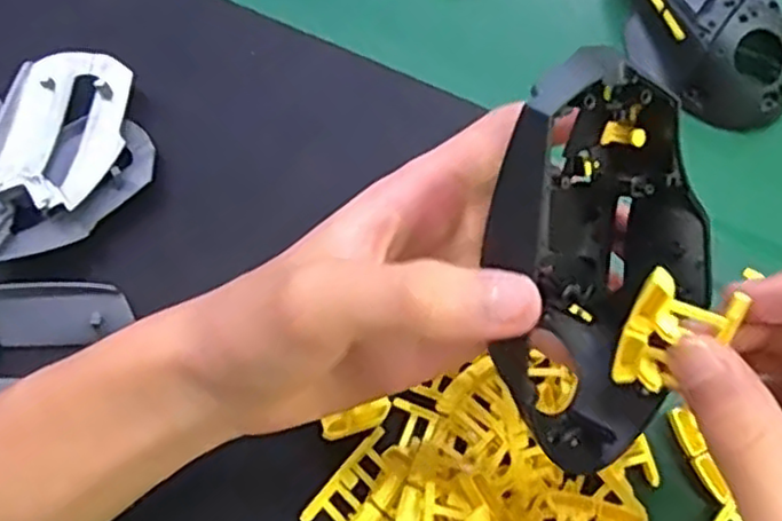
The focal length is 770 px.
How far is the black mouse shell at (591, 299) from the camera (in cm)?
22.6
